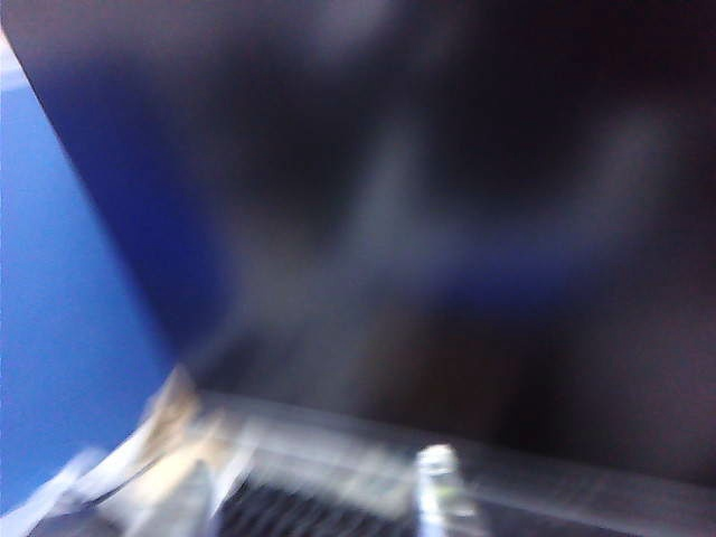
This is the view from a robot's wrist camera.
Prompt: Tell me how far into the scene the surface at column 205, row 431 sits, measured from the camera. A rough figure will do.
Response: About 584 millimetres.

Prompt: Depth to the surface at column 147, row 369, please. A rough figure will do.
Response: About 665 millimetres.

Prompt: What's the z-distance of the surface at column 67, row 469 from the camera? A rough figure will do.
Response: About 573 millimetres.

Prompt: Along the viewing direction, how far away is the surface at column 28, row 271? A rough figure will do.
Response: About 530 millimetres.

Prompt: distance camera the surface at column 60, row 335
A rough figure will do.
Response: About 565 millimetres.

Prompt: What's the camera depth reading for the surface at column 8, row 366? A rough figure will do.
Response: About 521 millimetres.

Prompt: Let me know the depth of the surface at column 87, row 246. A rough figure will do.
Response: About 580 millimetres.

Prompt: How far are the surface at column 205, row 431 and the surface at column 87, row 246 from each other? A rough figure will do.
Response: About 249 millimetres.

